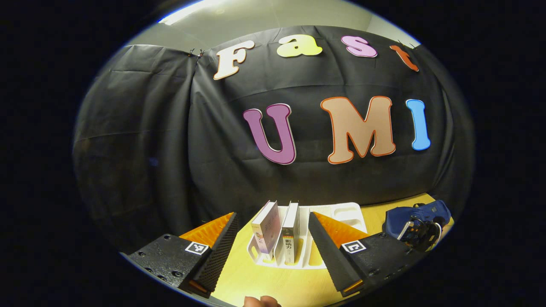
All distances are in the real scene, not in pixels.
How far is it from point (314, 185) over to point (246, 171)? Tell me briefly. I get 14.8 inches.
Along the viewing direction, how far away is point (193, 124)? Tell me briefly. Close to 26.9 inches.
Looking at this photo, what's the depth of point (314, 185)? Tell me briefly. Somewhere near 25.3 inches.
